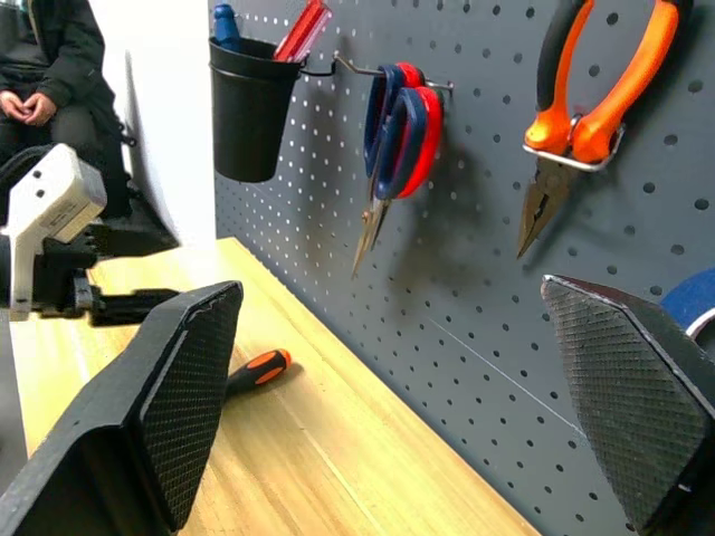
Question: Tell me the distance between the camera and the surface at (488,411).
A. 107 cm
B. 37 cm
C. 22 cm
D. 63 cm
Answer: B

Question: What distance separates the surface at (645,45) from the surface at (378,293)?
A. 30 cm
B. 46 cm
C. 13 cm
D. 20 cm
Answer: A

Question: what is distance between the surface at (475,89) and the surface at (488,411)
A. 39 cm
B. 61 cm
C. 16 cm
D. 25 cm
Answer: D

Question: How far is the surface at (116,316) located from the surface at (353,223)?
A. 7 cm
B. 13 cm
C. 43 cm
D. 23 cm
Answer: D

